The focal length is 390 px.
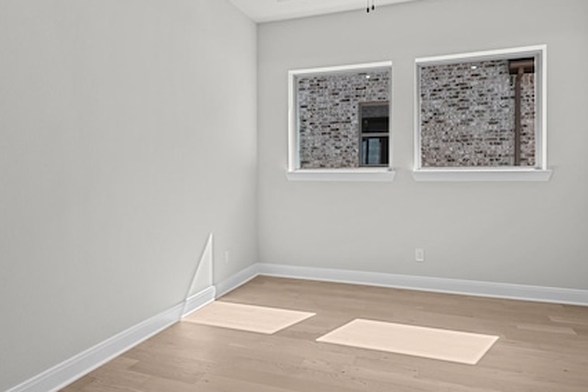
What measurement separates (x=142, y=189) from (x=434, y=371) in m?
2.13

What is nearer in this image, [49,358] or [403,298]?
[49,358]

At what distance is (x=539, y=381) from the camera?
2.11 metres

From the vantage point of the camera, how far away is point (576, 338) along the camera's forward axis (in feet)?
8.47

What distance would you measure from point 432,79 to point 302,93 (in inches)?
53.2

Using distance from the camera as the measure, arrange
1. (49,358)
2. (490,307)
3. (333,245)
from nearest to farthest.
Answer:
(49,358), (490,307), (333,245)

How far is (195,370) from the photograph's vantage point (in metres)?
2.35

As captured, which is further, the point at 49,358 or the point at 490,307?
the point at 490,307

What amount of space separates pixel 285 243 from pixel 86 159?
2.29 metres

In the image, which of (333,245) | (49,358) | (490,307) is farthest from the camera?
(333,245)

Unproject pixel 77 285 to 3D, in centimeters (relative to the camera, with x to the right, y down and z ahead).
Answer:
(-120, 48, 228)

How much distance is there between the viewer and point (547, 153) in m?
3.14

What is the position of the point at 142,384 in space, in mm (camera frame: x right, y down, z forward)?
(-799, 992, 2225)

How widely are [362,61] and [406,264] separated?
2.01 meters

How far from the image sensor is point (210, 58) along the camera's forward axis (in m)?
3.28

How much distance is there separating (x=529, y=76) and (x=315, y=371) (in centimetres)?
303

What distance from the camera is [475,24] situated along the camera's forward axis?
3224 millimetres

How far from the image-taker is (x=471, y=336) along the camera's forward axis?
2.68 metres

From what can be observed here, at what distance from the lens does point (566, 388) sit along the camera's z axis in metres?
2.04

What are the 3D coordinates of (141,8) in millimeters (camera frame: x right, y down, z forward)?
(-1014, -1256, 2522)

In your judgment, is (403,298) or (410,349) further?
(403,298)

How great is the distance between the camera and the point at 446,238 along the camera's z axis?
3510mm

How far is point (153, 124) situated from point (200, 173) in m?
0.64
